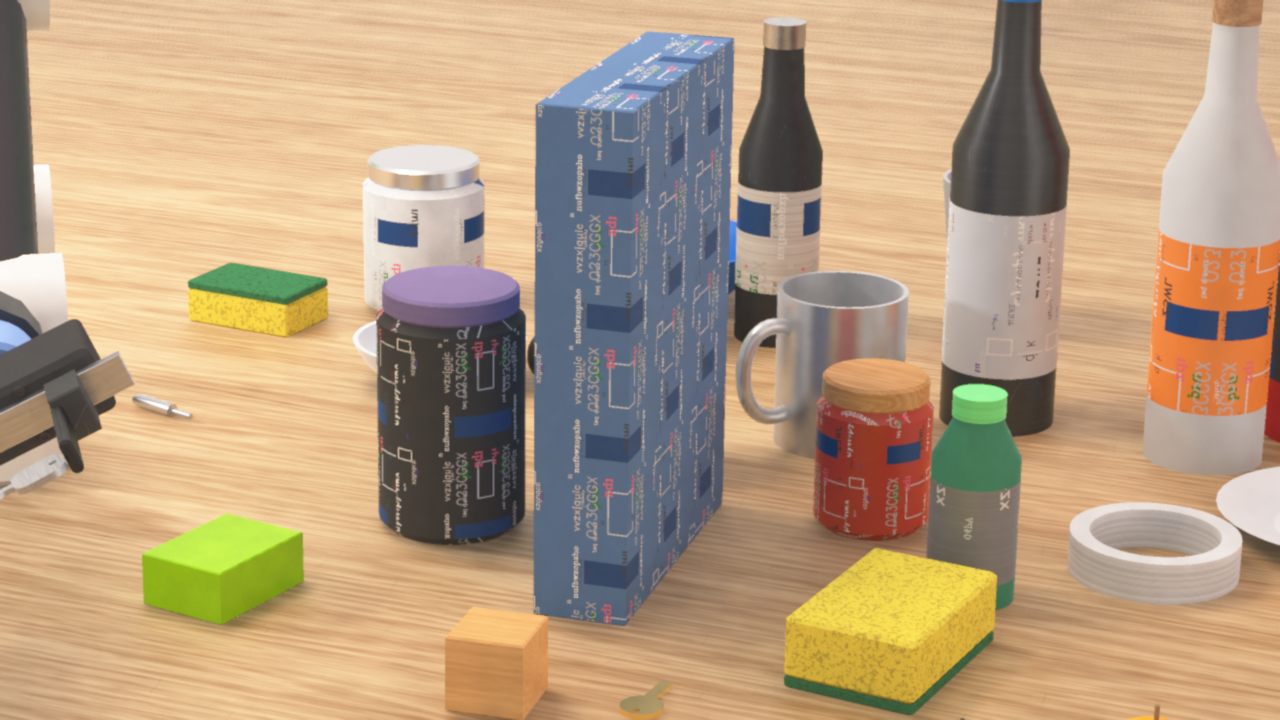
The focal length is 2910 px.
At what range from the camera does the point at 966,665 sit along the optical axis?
156.2cm

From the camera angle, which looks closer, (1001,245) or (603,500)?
(603,500)

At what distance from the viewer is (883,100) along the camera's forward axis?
2.838 meters

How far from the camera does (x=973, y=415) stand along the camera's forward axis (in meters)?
1.607

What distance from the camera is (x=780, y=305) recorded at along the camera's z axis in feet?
6.109

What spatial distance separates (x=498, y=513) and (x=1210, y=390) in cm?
46.3

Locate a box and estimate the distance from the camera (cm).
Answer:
[223,568], 159.5 cm

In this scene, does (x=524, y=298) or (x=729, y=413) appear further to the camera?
(x=524, y=298)

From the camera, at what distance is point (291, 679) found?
1.532 metres

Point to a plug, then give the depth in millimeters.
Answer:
[159, 406], 1923 millimeters

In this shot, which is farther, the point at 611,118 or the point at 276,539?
the point at 276,539

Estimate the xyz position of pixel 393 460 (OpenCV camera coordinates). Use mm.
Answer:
(-145, 59, 1708)

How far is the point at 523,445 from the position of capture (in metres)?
1.728

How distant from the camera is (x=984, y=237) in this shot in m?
1.874

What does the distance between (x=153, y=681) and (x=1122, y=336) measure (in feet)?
2.860

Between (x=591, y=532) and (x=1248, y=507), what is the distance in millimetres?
431

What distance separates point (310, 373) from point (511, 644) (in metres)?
0.578

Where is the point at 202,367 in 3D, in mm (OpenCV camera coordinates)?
(-304, 5, 2023)

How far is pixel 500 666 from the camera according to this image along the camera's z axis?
4.857ft
